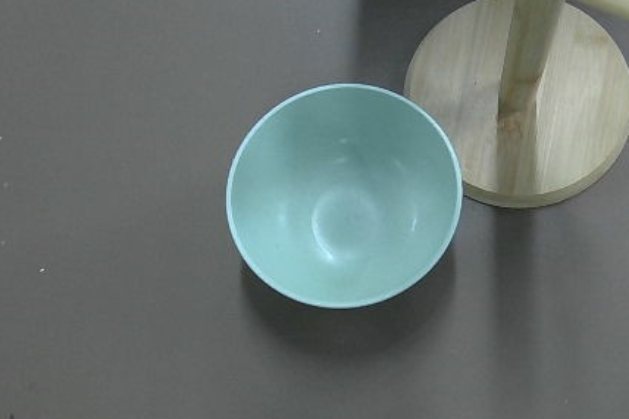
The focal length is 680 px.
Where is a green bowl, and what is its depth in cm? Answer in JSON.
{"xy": [346, 180], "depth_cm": 43.7}
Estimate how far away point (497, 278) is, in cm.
43.0
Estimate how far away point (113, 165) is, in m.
0.46
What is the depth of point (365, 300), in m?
0.37
